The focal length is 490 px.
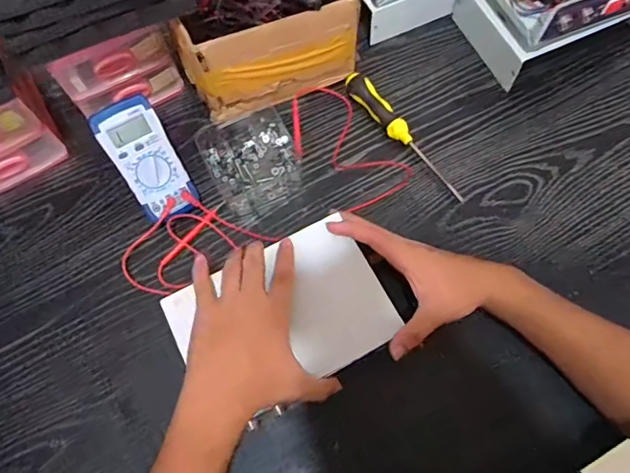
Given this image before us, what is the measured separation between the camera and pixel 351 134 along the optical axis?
632 millimetres

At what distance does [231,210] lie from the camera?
23.31 inches

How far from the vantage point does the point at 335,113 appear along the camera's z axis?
0.649 meters

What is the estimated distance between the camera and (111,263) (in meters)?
0.593

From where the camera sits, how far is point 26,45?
0.464 m

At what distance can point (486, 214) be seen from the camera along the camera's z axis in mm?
592

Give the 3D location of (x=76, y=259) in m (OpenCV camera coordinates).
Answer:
(-0.287, 0.028, 0.592)

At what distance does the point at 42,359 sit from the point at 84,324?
5.5cm

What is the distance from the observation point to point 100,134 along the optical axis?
1.751ft

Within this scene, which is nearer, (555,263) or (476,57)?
(555,263)

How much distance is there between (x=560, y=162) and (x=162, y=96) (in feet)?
1.708

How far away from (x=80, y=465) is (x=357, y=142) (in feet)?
1.568

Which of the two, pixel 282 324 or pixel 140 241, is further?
pixel 140 241

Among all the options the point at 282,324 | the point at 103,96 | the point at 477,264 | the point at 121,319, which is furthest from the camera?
the point at 103,96

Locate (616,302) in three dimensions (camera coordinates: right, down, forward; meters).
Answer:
(0.349, 0.076, 0.569)

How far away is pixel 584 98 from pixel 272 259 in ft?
1.520

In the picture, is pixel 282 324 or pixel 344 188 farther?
pixel 344 188

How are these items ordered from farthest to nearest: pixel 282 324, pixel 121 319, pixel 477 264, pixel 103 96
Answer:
pixel 103 96
pixel 121 319
pixel 477 264
pixel 282 324

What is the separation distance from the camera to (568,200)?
59.7cm

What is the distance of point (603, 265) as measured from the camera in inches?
22.56

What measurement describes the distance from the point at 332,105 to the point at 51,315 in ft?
1.400

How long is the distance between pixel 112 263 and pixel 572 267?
0.541 m

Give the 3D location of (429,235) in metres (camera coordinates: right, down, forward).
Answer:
(0.136, -0.001, 0.583)
